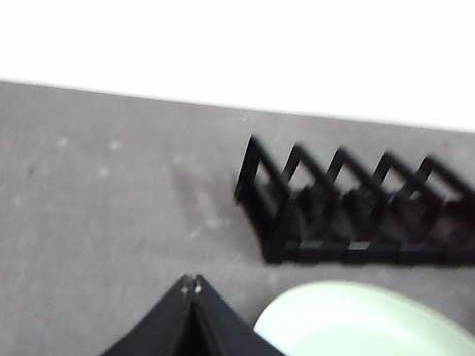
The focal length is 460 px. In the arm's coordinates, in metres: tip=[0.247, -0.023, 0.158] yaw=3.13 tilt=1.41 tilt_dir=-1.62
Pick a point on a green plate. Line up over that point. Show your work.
Green plate: at (365, 334)
Going straight down, the gripper lands: below the image
Offset right in the image ≈ 0.165 m
Offset up in the image ≈ 0.155 m
Image right, in the arm's axes = (cos(yaw), sin(yaw)) = (cos(3.13), sin(3.13)) = (-1.000, 0.012)
Image up, in the arm's axes = (-sin(yaw), cos(yaw)) = (-0.012, -1.000)
Move = offset right * image right + offset up * image up = 0.165 * (-1.000, 0.012) + 0.155 * (-0.012, -1.000) = (-0.167, -0.153) m
Goal = tip + move = (0.247, -0.023) + (-0.167, -0.153) = (0.080, -0.176) m
Length of the move = sqrt((-0.167)^2 + (-0.153)^2) = 0.226 m
Lined up before the move (within 0.02 m)? 0.226 >= 0.02, so no
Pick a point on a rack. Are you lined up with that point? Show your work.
Rack: at (365, 213)
Going straight down, the gripper lands: below the image
Offset right in the image ≈ 0.200 m
Offset up in the image ≈ 0.288 m
Image right, in the arm's axes = (cos(yaw), sin(yaw)) = (cos(3.13), sin(3.13)) = (-1.000, 0.012)
Image up, in the arm's axes = (-sin(yaw), cos(yaw)) = (-0.012, -1.000)
Move = offset right * image right + offset up * image up = 0.200 * (-1.000, 0.012) + 0.288 * (-0.012, -1.000) = (-0.203, -0.286) m
Goal = tip + move = (0.247, -0.023) + (-0.203, -0.286) = (0.044, -0.309) m
Length of the move = sqrt((-0.203)^2 + (-0.286)^2) = 0.351 m
Lined up (within 0.02 m)? 0.351 >= 0.02, so no
